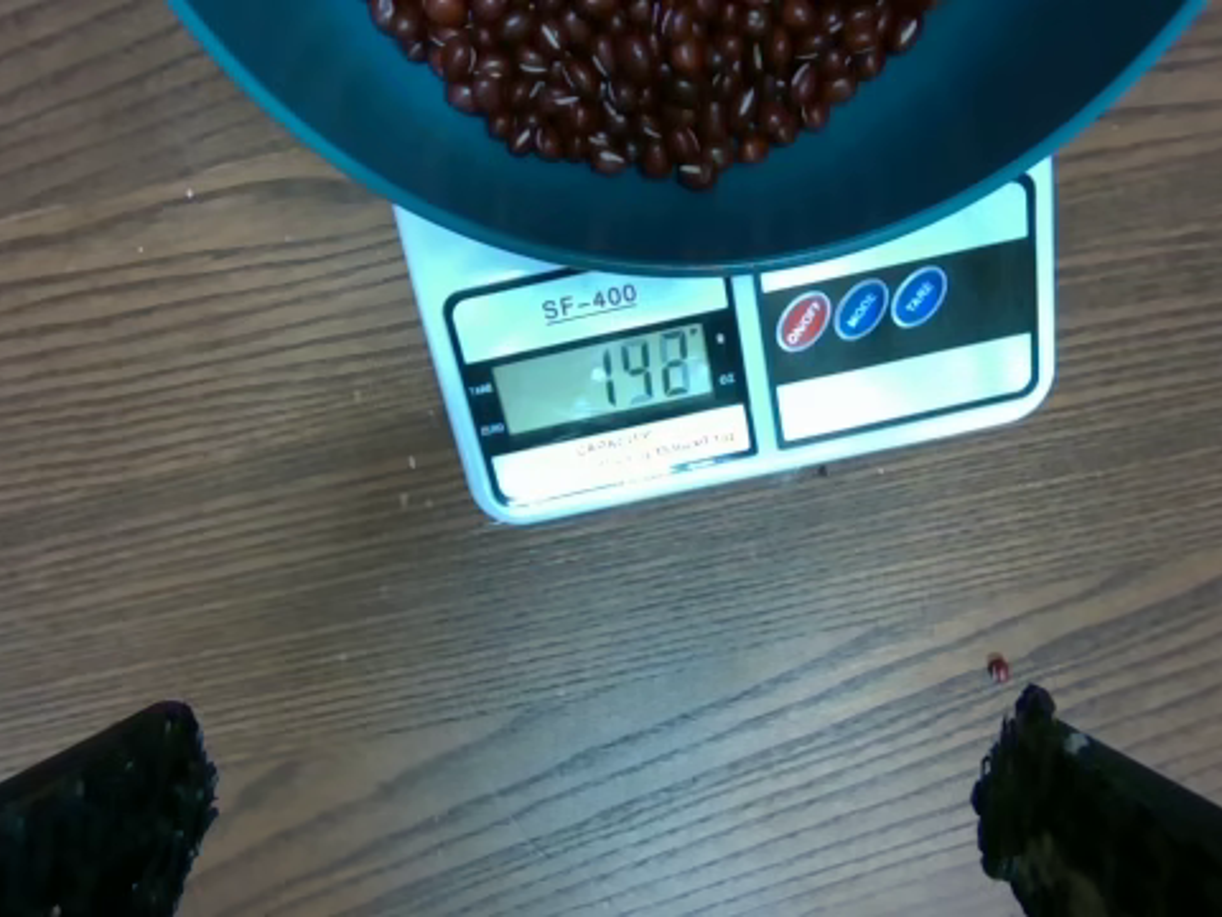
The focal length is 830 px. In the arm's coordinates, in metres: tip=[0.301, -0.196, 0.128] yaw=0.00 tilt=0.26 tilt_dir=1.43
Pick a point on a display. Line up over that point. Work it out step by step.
Display: at (642, 370)
Going straight down, the gripper lands at: (594, 497)
Gap right in the image ≈ 0.012 m
Gap up in the image ≈ 0.033 m
Image right, in the arm's axes = (cos(yaw), sin(yaw)) = (cos(0.00), sin(0.00)) = (1.000, 0.000)
Image up, in the arm's axes = (-sin(yaw), cos(yaw)) = (0.000, 1.000)
Move = gap right * image right + gap up * image up = 0.012 * (1.000, 0.000) + 0.033 * (0.000, 1.000) = (0.012, 0.033) m
Target = tip + move = (0.301, -0.196) + (0.012, 0.033) = (0.313, -0.163) m
Distance to move = sqrt(0.012^2 + 0.033^2) = 0.035 m
Lined up before moving (within 0.02 m)? 0.035 >= 0.02, so no
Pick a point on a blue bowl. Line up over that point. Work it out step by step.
Blue bowl: at (1022, 64)
Going straight down, the gripper lands at: (594, 497)
Gap right in the image ≈ 0.070 m
Gap up in the image ≈ 0.090 m
Image right, in the arm's axes = (cos(yaw), sin(yaw)) = (cos(0.00), sin(0.00)) = (1.000, 0.000)
Image up, in the arm's axes = (-sin(yaw), cos(yaw)) = (0.000, 1.000)
Move = gap right * image right + gap up * image up = 0.070 * (1.000, 0.000) + 0.090 * (0.000, 1.000) = (0.070, 0.090) m
Target = tip + move = (0.301, -0.196) + (0.070, 0.090) = (0.371, -0.106) m
Distance to move = sqrt(0.070^2 + 0.090^2) = 0.114 m
Lined up before moving (within 0.02 m)? 0.114 >= 0.02, so no
